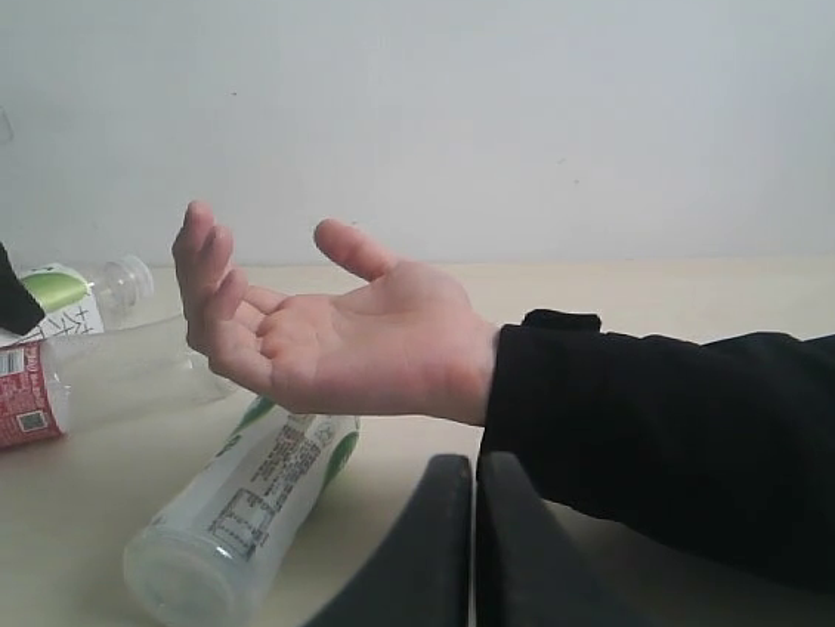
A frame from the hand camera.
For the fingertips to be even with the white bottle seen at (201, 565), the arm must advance 14.8cm.
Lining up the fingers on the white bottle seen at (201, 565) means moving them 11.1cm left and 13.4cm down.
